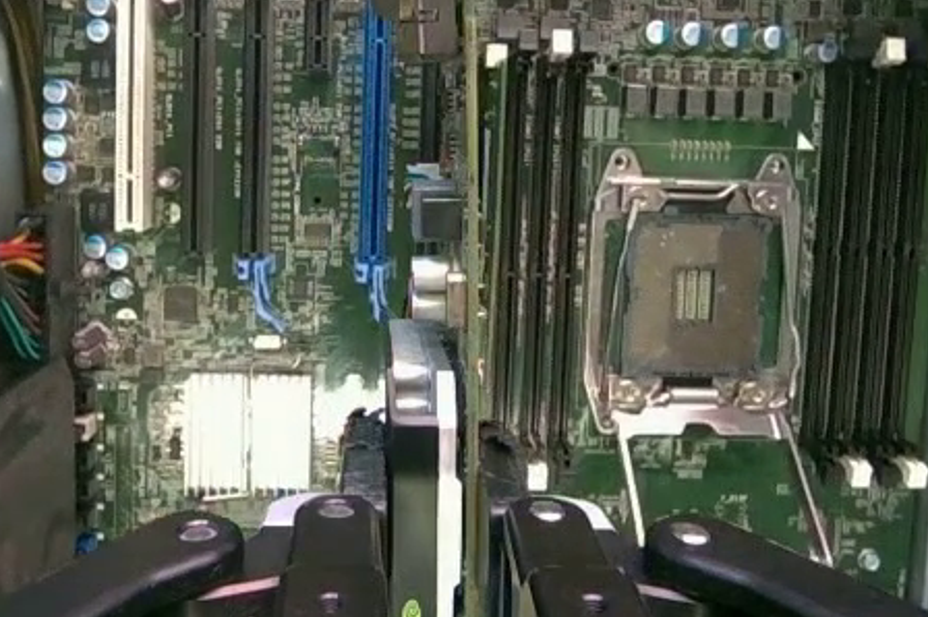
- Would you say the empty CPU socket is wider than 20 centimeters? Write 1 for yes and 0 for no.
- 0
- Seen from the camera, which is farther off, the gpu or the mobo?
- the mobo
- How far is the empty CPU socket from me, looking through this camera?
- roughly 29.2 centimeters
